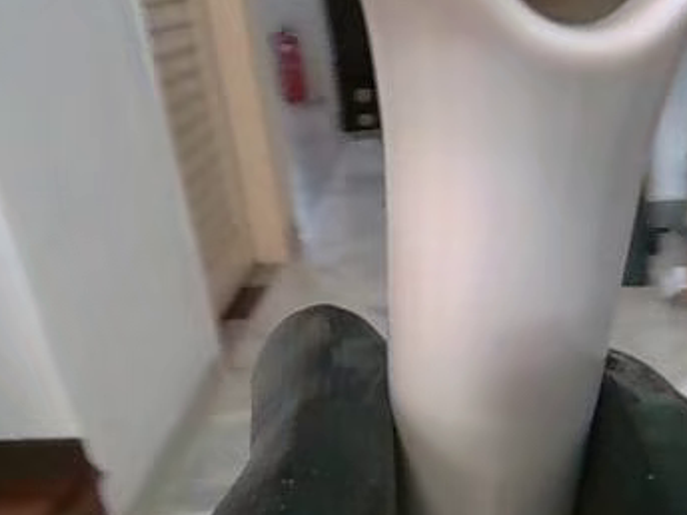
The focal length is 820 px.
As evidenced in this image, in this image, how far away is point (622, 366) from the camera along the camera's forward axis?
0.280 feet

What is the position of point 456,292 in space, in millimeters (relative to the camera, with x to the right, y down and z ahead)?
(10, 3, 69)

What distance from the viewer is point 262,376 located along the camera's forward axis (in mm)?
100

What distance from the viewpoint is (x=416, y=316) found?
0.242 feet

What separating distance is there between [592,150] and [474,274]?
0.01 metres

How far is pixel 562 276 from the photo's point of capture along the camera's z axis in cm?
6.7

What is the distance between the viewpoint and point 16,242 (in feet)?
3.48

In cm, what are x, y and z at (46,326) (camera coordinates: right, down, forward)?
(-38.8, 9.2, 110.5)

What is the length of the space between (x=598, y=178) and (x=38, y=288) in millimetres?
1113

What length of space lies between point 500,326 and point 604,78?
2.3cm

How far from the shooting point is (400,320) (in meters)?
0.08

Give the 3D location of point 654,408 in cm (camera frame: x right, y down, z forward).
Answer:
(2.8, 1.3, 7.0)

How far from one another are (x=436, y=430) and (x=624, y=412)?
0.057 ft

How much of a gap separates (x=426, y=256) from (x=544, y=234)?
0.40 inches

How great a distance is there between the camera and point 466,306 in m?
0.07

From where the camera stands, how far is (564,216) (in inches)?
2.47

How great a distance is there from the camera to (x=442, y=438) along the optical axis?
0.248 feet
